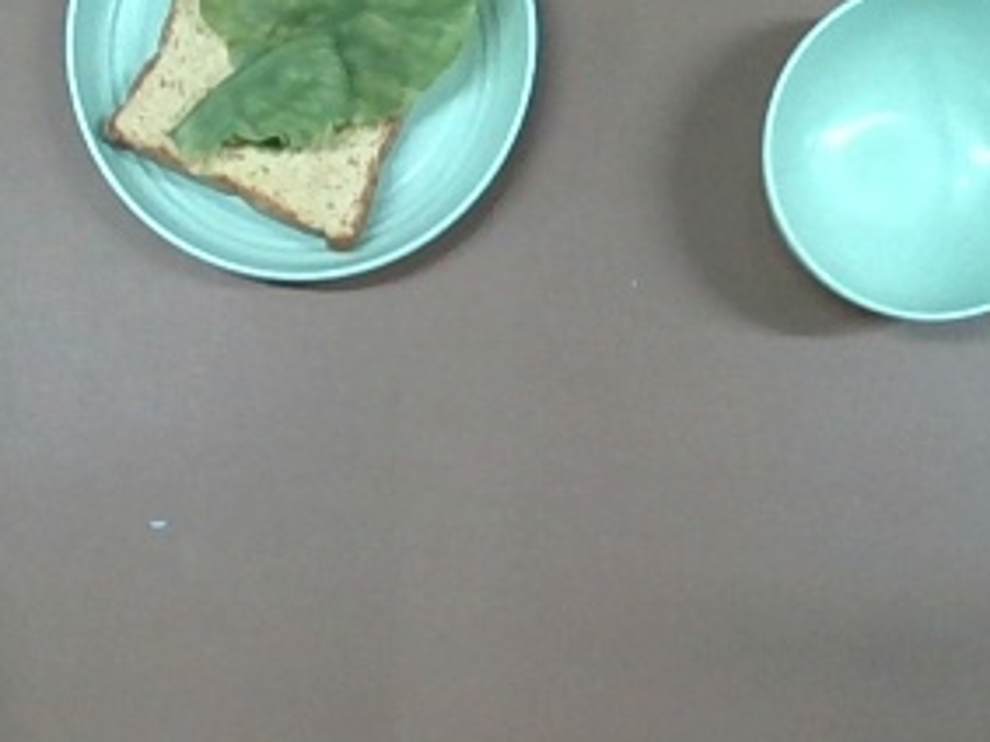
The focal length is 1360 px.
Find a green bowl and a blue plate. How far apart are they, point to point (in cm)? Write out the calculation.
Green bowl: pixel (939, 145), depth ≈ 57.7 cm
Blue plate: pixel (456, 138), depth ≈ 58.7 cm
Gap across the image ≈ 20.6 cm
Depth gap = 58.7 - 57.7 = 1.0 cm
Straight-line distance = sqrt(gap across the image^2 + depth gap^2) = sqrt(20.6^2 + 1.0^2) = 20.6 cm
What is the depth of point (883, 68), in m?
0.569
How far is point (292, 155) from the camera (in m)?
0.577
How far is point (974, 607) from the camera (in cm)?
59.1
